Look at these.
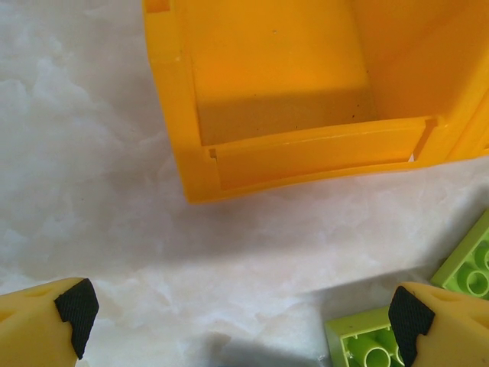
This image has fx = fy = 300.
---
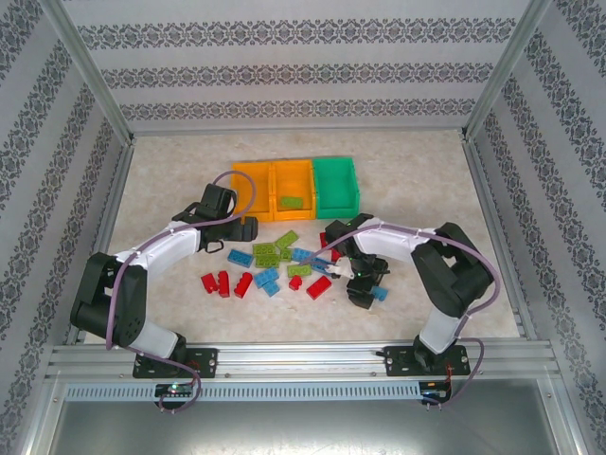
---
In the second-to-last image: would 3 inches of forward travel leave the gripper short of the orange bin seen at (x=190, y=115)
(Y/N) N
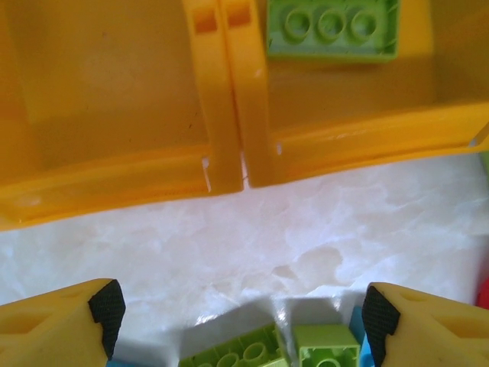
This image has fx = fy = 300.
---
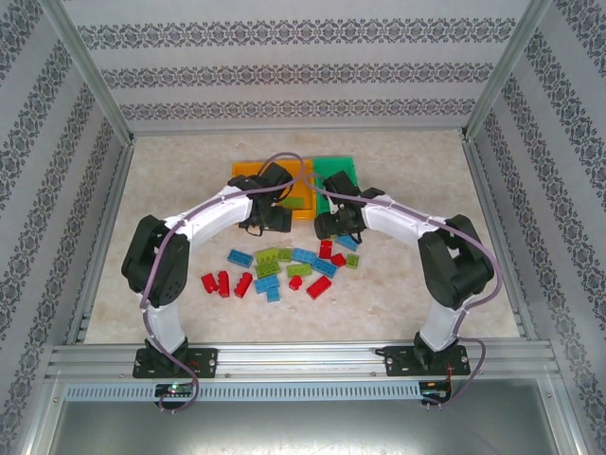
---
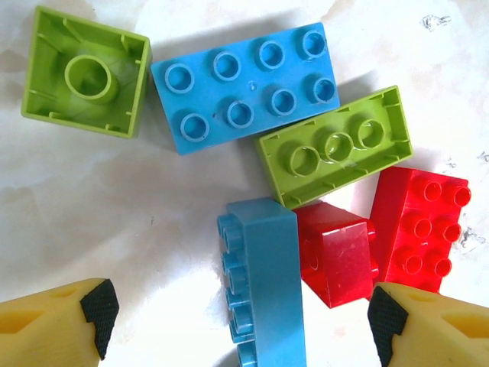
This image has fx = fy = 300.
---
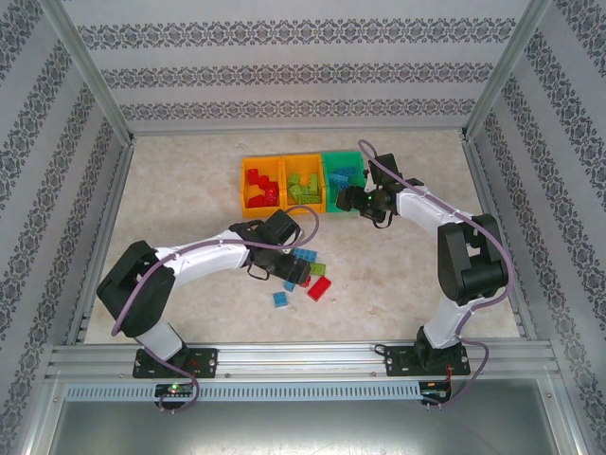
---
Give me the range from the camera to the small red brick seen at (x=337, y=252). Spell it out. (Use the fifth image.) Four inches
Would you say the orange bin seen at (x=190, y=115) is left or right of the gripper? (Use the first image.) Left
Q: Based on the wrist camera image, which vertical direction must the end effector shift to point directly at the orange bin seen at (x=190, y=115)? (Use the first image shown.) Up
